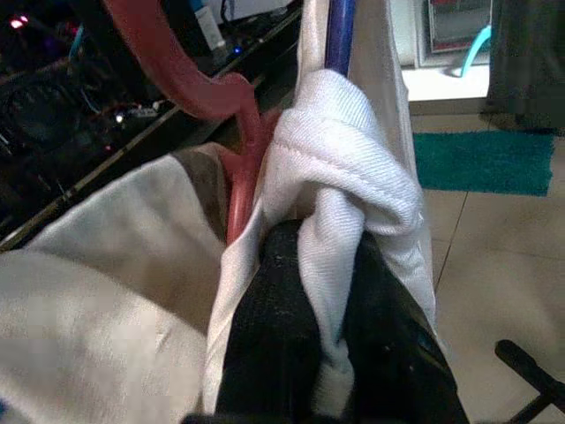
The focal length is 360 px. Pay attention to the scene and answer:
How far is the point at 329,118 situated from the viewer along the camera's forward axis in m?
0.069

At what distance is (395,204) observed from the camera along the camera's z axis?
2.65 inches

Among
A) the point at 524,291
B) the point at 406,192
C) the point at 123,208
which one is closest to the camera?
the point at 406,192

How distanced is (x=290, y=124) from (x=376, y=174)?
0.019 metres

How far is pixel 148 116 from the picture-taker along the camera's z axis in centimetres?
69.7

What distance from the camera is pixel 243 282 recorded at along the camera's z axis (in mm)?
76

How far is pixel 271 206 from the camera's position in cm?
8.0

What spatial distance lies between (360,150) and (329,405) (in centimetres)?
4.4

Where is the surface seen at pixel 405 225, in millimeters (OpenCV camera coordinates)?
(23, 3, 70)

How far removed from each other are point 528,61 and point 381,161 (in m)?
1.370

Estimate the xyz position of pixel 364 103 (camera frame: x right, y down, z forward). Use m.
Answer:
(0.015, -0.022, 0.073)

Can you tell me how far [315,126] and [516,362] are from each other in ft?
3.027

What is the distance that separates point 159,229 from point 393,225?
0.242 ft

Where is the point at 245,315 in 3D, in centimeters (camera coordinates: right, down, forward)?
(-0.7, 1.8, 6.1)

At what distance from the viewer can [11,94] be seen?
28.21 inches

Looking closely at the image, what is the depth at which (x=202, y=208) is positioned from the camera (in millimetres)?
121

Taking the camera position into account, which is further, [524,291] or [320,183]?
[524,291]

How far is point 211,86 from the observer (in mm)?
66

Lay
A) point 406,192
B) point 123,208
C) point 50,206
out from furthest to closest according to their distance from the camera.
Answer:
point 50,206 → point 123,208 → point 406,192

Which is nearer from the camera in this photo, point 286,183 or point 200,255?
point 286,183

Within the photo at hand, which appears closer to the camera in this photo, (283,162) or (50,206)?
(283,162)

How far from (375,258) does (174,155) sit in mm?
76

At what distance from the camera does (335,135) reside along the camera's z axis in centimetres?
6.6
